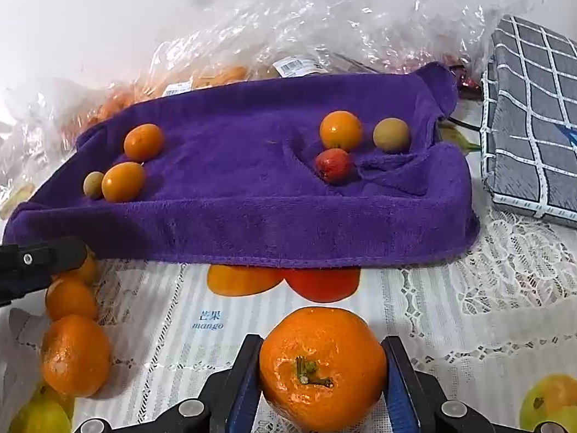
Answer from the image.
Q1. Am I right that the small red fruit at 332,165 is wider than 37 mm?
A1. No

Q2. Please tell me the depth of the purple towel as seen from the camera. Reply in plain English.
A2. From the lens, the purple towel is about 239 mm away.

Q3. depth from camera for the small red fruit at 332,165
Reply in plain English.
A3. The distance from the camera to the small red fruit at 332,165 is 206 mm.

